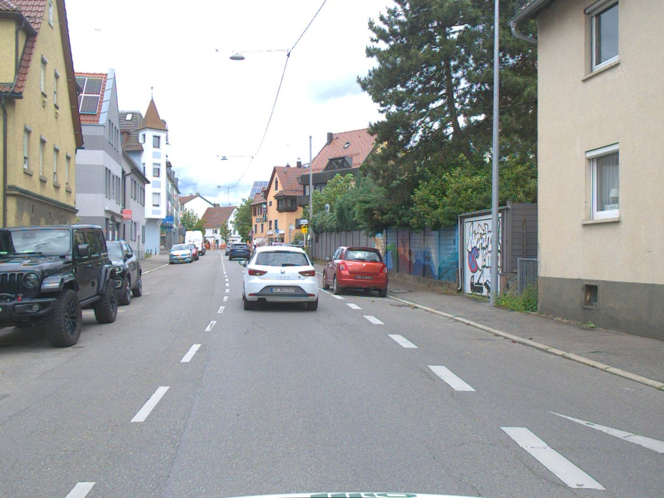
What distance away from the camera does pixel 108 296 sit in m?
13.2

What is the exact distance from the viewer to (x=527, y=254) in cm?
1804

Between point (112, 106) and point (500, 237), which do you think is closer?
point (500, 237)

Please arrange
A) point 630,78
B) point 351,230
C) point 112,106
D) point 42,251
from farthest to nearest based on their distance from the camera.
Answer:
point 112,106 → point 351,230 → point 42,251 → point 630,78

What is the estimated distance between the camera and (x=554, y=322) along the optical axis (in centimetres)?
1421

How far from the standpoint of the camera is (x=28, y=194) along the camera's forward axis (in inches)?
909

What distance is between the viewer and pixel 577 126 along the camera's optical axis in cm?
1419

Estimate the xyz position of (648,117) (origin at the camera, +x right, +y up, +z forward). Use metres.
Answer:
(5.63, 2.22, 11.92)

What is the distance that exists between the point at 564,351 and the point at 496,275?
7.26 metres

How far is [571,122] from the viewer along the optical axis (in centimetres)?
1448

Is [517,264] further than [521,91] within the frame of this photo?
No

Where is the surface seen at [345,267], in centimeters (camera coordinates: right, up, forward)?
(42, -54, 2064)

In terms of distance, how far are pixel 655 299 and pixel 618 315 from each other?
117cm

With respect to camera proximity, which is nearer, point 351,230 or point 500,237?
point 500,237

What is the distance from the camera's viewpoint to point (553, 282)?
15.1 m

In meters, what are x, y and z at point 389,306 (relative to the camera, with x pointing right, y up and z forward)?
(1.52, -1.44, 17.58)

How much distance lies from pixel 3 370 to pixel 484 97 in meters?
18.2

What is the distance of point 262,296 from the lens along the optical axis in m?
14.5

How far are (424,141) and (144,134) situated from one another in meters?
54.9

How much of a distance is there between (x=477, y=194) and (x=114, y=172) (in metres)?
28.7

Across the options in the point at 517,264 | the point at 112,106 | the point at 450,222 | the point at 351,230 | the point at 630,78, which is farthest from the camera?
the point at 112,106

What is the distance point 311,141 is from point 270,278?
38.8 meters

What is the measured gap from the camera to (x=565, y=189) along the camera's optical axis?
1470cm
